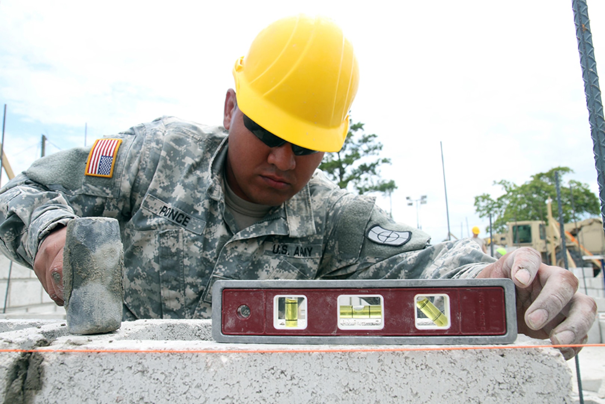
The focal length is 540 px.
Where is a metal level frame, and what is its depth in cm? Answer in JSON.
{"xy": [357, 286], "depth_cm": 45.0}
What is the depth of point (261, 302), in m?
0.46
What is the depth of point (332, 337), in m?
0.46
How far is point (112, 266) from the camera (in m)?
0.50
